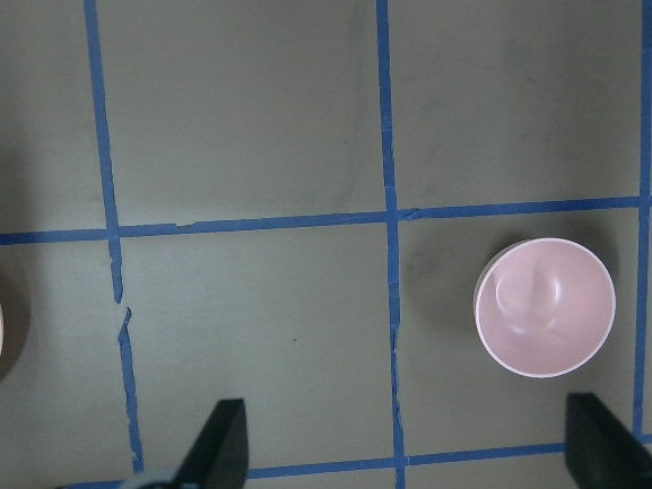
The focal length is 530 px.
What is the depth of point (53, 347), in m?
0.46
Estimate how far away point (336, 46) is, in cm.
44.3
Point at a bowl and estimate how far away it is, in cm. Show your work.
Position in the image: (544, 291)
Endpoints: (475, 308), (615, 308)
Apparent span = 615 - 475 = 140 px
Actual span ~ 11.5 cm
Depth = focal length * actual span / apparent span = 530 * 11.5 / 140 = 43.5 cm
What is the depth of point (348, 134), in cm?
45.4
